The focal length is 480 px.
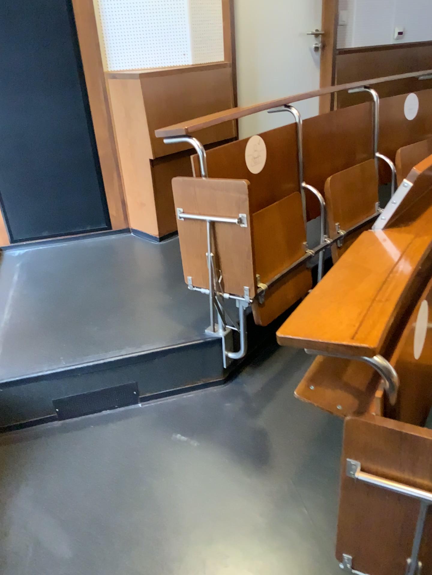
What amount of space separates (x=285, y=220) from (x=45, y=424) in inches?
48.1

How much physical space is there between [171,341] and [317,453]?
0.66m

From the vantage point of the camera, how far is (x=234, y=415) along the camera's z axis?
5.81ft

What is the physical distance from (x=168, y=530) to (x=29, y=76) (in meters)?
2.20

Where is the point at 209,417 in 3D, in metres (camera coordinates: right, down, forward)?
(-0.02, 0.51, 1.77)

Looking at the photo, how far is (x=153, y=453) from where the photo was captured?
5.34ft

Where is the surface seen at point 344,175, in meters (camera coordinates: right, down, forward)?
(0.63, -0.52, 2.32)

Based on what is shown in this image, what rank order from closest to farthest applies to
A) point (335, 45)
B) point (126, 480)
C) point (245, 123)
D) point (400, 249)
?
1. point (400, 249)
2. point (126, 480)
3. point (245, 123)
4. point (335, 45)

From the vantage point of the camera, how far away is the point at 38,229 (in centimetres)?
276

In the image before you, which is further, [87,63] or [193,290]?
[87,63]

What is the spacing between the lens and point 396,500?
2.87 ft

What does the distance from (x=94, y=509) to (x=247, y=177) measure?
127 centimetres

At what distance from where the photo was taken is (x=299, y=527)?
4.41 ft

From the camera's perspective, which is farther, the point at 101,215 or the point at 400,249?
the point at 101,215

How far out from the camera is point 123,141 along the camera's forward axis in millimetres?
2625

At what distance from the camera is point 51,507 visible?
1.46 m

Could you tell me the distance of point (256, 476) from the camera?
4.97ft

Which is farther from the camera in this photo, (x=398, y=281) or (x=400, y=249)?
(x=400, y=249)

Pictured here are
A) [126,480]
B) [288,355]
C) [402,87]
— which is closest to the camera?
[126,480]

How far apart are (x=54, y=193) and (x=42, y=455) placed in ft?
5.09

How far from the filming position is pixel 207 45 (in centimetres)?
266

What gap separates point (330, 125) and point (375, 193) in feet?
1.42

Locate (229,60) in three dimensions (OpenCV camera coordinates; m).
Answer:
(0.08, -1.29, 2.78)
